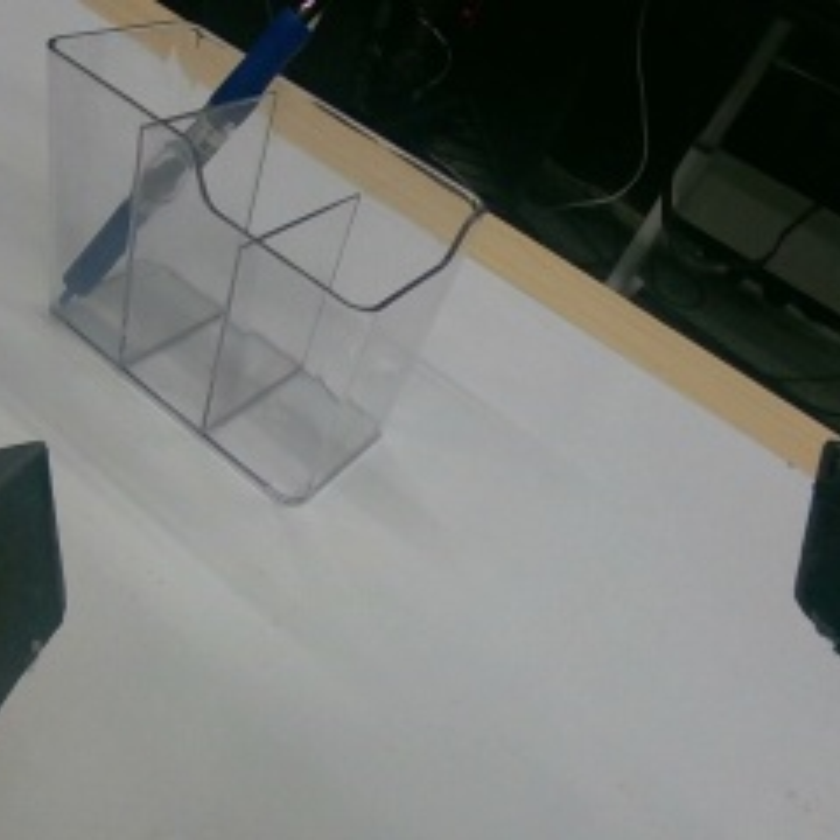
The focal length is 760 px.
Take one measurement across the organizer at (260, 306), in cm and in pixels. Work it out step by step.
Real size ≈ 11.2 cm
Edge pixels: (131, 375), (302, 95)
Size in pixels = √((302 − 131)² + (375 − 95)²) = 328 px
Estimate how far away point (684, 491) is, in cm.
31.9
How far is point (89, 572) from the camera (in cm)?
21.8
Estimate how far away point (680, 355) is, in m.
0.437
